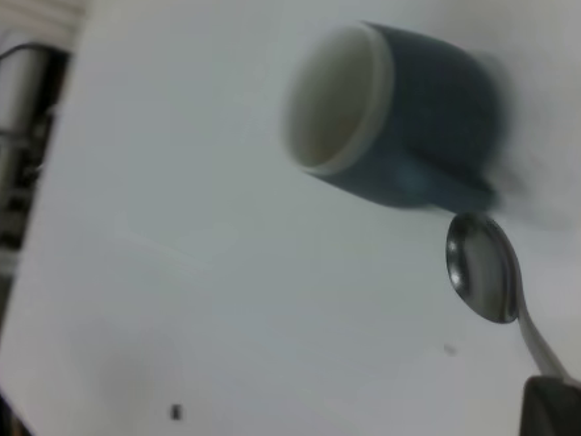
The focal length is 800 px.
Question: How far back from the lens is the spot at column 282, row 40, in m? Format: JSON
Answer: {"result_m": 0.612}

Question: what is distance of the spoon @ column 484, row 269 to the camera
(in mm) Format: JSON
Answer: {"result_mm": 188}

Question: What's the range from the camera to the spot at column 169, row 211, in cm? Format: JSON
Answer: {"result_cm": 70.1}

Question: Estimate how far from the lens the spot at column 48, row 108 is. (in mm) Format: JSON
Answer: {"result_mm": 1440}

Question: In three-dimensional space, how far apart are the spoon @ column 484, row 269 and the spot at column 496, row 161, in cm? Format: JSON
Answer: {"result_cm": 24.8}

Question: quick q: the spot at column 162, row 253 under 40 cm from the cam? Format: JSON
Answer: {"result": false}

